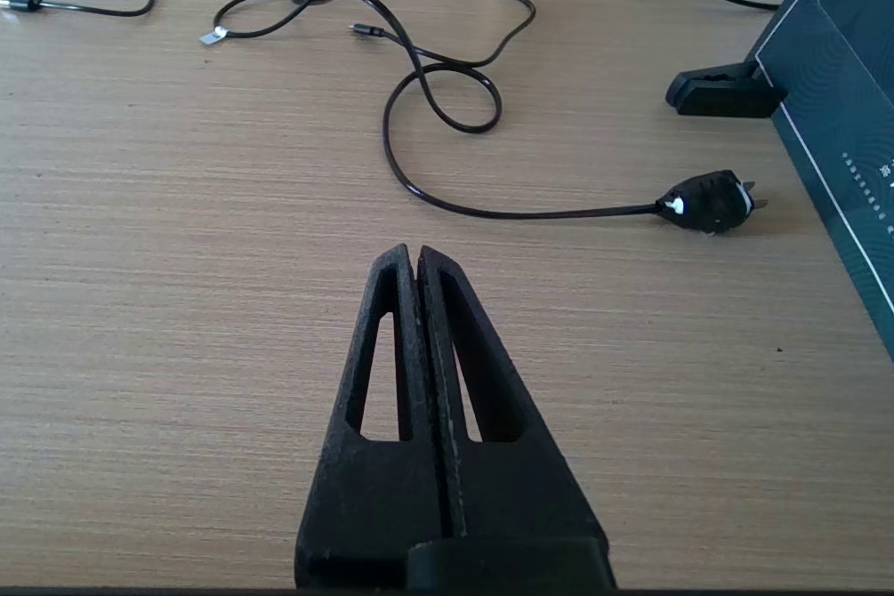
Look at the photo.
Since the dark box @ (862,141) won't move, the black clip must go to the right in the image to meet it.
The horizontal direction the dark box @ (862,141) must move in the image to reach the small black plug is left.
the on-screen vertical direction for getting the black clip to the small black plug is down
